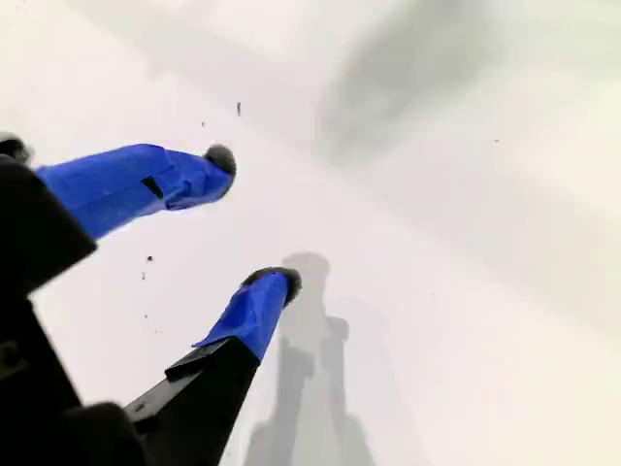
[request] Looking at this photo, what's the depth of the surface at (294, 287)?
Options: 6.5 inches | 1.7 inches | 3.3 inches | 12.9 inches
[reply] 6.5 inches
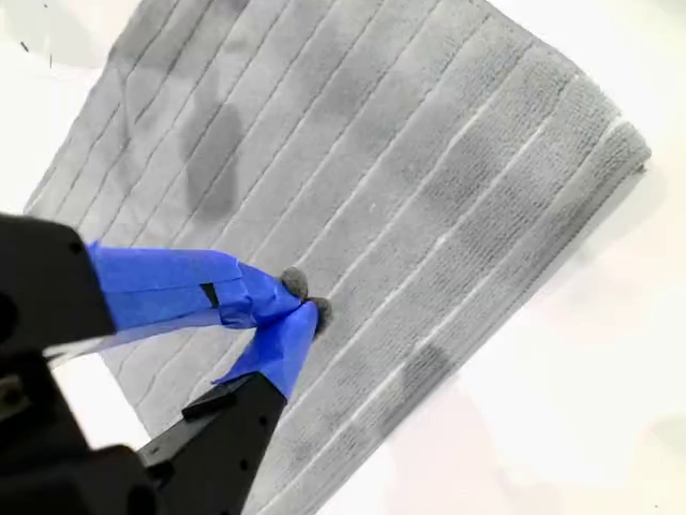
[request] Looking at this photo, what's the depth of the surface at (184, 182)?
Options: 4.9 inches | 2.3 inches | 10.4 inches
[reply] 10.4 inches
